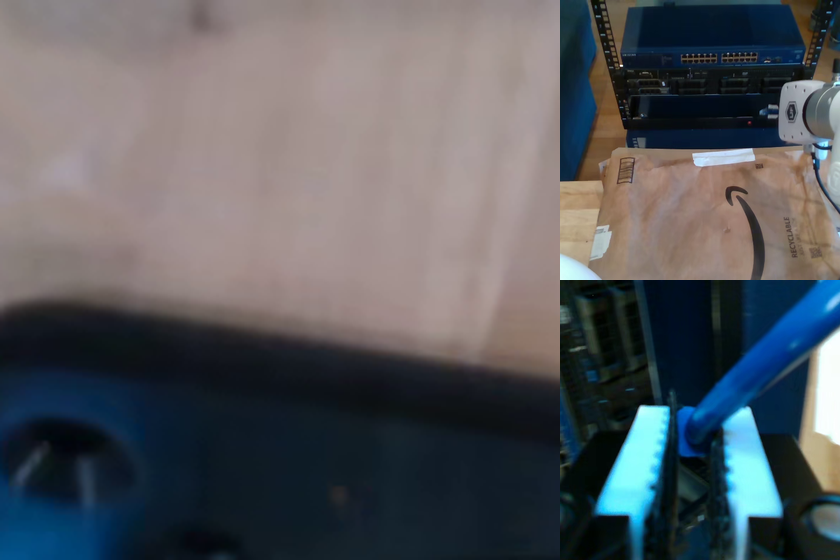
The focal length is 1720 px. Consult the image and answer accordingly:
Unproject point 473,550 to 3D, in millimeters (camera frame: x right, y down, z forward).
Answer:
(16, 22, 141)

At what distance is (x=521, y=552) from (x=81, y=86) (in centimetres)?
5.3

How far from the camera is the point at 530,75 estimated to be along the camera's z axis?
4.43 inches

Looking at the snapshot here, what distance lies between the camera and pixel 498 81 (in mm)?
113

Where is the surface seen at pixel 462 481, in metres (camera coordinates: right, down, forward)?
(0.014, 0.016, 0.136)

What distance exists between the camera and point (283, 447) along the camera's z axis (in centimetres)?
13.5

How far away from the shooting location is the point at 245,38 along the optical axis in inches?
4.46

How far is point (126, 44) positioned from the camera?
11.5 cm

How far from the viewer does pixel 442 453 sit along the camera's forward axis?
133 millimetres

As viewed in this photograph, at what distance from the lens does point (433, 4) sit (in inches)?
4.31

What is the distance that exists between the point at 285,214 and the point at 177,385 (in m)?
0.017

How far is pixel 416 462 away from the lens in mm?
135

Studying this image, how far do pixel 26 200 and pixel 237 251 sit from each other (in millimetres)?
16

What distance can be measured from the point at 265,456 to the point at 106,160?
0.093ft

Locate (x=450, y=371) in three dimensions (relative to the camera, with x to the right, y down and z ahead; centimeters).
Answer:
(1.3, 0.7, 13.4)

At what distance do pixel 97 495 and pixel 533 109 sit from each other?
0.051m

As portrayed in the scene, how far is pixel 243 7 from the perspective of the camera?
11.1 cm
